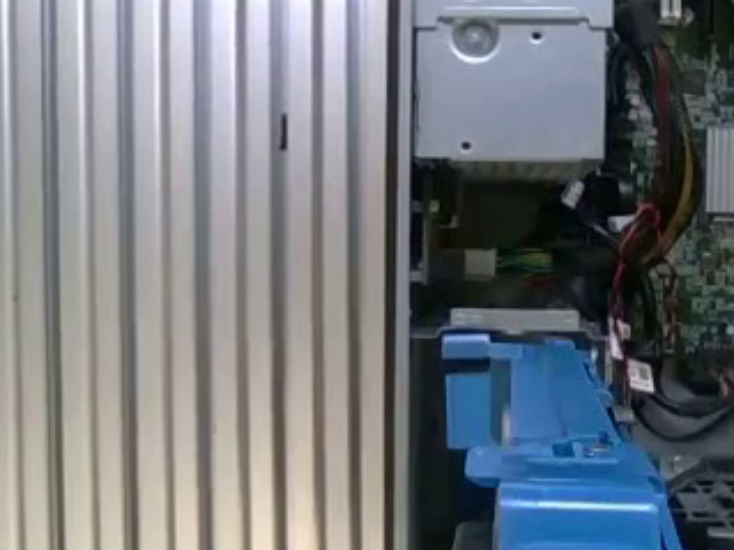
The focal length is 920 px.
Need the closer of the spot at pixel (295, 350) and the spot at pixel (433, 275) to the camera.
Answer: spot at pixel (433, 275)
Find which of the spot at pixel (555, 116) and the spot at pixel (88, 518) lies farther from the camera.
Answer: spot at pixel (88, 518)
the depth at the spot at pixel (141, 21)? Measure in centimetres. Just the number.
Answer: 48.4
